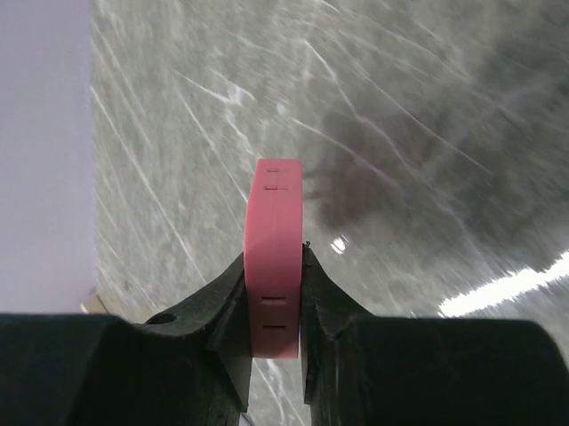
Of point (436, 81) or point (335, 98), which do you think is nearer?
point (436, 81)

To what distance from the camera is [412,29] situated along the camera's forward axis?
0.353ft

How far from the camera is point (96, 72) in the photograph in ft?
0.89

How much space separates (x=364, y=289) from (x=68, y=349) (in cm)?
15.0

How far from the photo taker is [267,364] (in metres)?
0.28

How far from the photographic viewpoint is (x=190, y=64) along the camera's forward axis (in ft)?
0.62

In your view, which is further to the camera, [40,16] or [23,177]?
[23,177]

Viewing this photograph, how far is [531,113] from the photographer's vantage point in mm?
96

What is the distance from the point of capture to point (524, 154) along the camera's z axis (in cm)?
10.1

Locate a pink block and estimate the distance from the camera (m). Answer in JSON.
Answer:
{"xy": [276, 240], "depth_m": 0.104}

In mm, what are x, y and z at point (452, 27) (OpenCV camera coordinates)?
(47, -53, 100)

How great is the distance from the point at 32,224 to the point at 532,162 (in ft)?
1.52

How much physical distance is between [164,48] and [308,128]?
107 mm

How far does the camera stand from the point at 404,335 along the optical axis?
3.3 centimetres

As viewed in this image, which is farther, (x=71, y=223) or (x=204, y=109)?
(x=71, y=223)

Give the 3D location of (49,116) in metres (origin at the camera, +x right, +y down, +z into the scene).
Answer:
(-0.202, -0.079, 0.288)

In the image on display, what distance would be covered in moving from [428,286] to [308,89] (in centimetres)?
9.5

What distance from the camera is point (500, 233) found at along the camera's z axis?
11.5 centimetres
